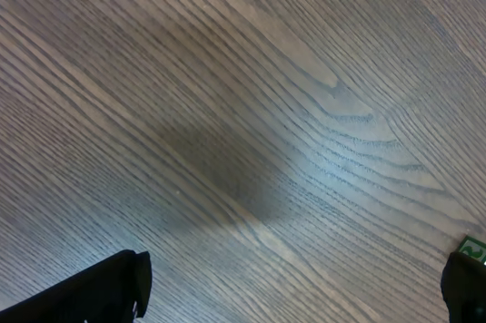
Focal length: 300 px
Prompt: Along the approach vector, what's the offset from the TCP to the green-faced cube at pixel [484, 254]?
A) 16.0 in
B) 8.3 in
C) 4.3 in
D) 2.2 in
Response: C) 4.3 in

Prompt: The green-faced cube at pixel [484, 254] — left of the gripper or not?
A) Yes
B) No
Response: B) No

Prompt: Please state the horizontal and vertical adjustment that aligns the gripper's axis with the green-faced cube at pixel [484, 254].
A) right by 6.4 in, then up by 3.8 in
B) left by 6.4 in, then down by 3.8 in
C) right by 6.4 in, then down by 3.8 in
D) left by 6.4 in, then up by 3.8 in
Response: C) right by 6.4 in, then down by 3.8 in

